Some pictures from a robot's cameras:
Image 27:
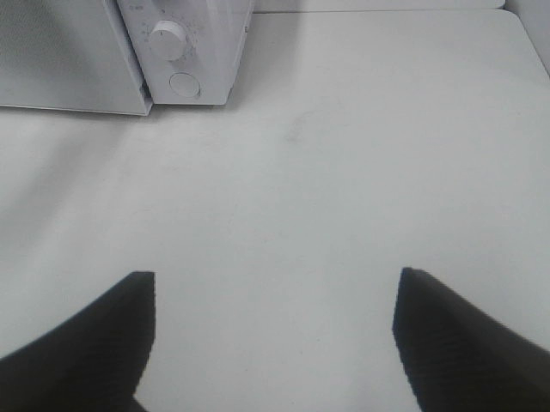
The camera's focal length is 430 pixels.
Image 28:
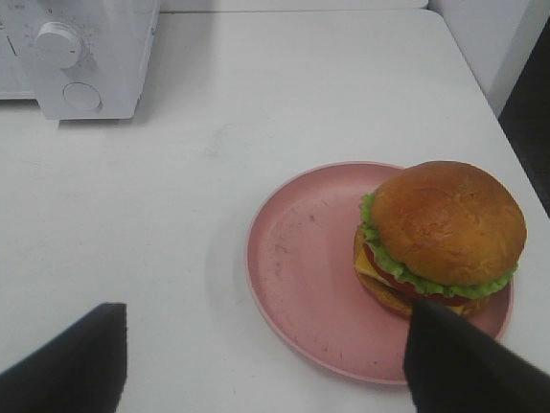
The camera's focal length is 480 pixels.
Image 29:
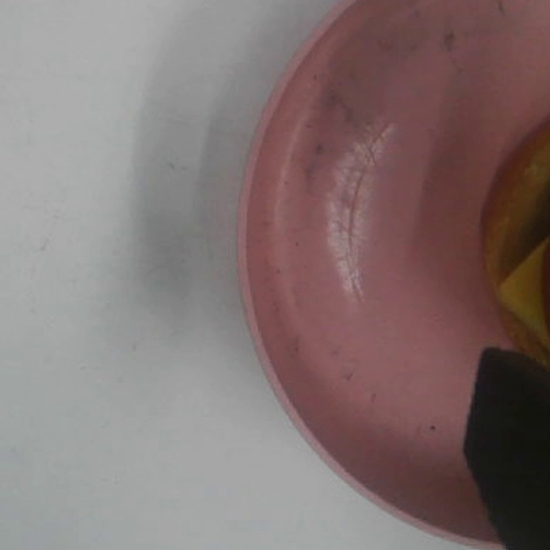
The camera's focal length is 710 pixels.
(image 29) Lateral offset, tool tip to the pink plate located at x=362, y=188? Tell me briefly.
About 6.0 centimetres to the right.

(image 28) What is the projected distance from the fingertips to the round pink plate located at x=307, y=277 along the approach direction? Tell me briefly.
About 24.4 centimetres along the axis.

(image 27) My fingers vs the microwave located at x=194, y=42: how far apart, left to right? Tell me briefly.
Should be 7.8 centimetres to the left.

